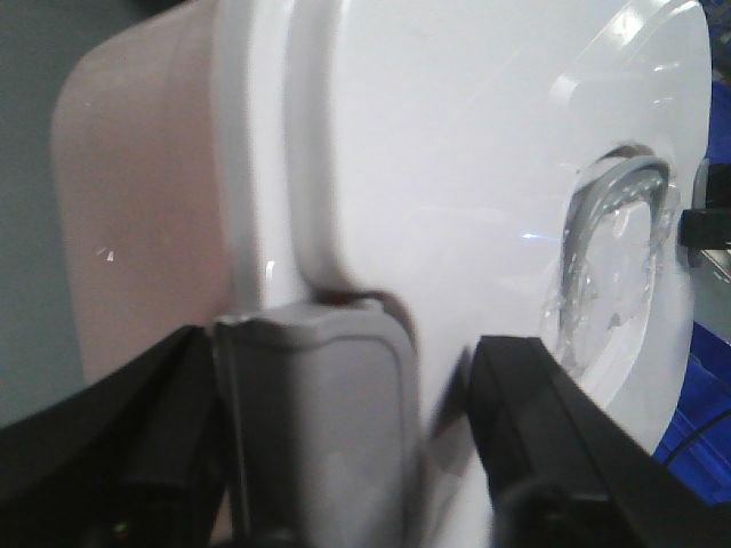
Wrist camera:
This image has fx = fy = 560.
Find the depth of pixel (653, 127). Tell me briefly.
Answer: Close to 0.204 m.
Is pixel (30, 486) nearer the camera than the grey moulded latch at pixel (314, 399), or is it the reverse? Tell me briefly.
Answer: The closer one is pixel (30, 486).
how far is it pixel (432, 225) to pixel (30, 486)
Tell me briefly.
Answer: Around 0.080 m, point to point.
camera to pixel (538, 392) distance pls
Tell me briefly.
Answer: Its depth is about 0.095 m.
